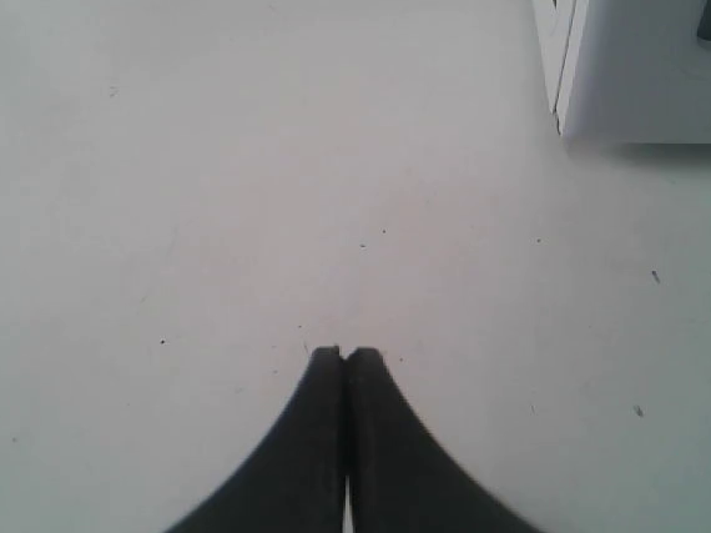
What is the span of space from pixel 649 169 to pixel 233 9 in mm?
386

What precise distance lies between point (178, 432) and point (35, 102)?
0.32m

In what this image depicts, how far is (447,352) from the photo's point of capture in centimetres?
27.1

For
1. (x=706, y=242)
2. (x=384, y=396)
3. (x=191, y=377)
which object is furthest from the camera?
(x=706, y=242)

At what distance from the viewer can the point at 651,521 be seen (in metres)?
0.22

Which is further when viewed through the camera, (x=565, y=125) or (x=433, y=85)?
(x=433, y=85)

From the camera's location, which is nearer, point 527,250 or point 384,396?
point 384,396

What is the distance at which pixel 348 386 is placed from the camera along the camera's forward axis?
0.10 metres

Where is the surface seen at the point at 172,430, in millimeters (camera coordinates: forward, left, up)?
(251, 74, -65)

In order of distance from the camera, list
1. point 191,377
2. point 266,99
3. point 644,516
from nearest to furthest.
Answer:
point 644,516 → point 191,377 → point 266,99

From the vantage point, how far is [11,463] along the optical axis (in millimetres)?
244

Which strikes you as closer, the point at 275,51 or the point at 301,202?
the point at 301,202

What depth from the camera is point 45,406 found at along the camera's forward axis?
0.26 metres

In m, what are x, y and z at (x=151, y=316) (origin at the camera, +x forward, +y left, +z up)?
(0.294, 0.097, -0.024)

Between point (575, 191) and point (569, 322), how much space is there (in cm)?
9.5

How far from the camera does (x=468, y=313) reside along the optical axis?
0.28 meters

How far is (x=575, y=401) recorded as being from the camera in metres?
0.25

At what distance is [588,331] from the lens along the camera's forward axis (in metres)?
0.28

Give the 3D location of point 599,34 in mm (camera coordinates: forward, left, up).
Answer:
(282, -112, 107)

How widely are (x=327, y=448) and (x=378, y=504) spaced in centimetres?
1.4

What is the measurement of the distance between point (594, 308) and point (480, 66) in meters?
0.23

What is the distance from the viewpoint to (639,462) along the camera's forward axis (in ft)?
0.77

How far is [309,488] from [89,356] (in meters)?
0.24
